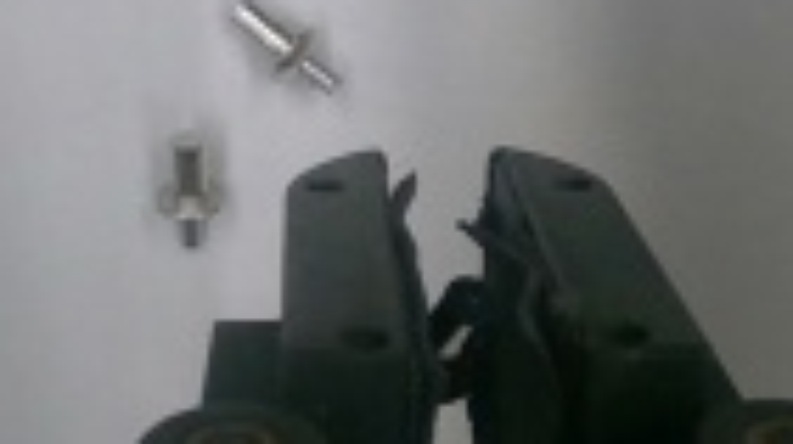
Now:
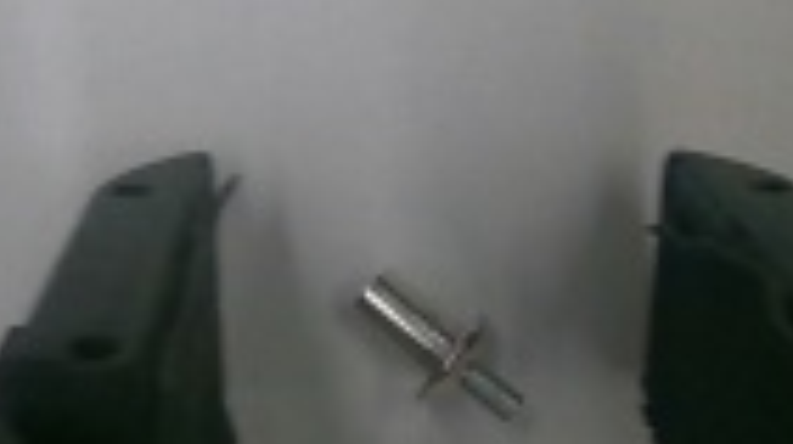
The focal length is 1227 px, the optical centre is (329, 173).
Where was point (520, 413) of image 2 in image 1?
[340, 90]
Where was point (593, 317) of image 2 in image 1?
[388, 27]
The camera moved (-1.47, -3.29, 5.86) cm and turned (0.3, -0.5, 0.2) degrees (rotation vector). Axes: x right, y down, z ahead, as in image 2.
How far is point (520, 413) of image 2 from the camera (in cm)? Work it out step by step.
In image 1: (340, 90)
Lens distortion: small
Corrected for the turn = (340, 90) rotated by (-0.3, 0.5, -0.2) degrees = (350, 96)
Parallax in y = 96 - 413 = -317 px
Pixels from centre = 96 - 173 = -77 px
Depth = (focal length × move down - pixels from centre × move ahead) / parallax = (1227 × (-3.29) - (-77) × 5.86) / (-317) = (-4036.83 - (-451.22)) / (-317) = -3585.61 / (-317) = 11.3 cm
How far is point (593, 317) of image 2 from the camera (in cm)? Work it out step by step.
In image 1: (388, 27)
Lens distortion: small
Corrected for the turn = (388, 27) rotated by (-0.3, 0.5, -0.2) degrees = (398, 33)
Parallax in y = 33 - 317 = -284 px
Pixels from centre = 33 - 173 = -140 px
Depth = (focal length × move down - pixels from centre × move ahead) / parallax = (1227 × (-3.29) - (-140) × 5.86) / (-284) = (-4036.83 - (-820.4)) / (-284) = -3216.43 / (-284) = 11.3 cm
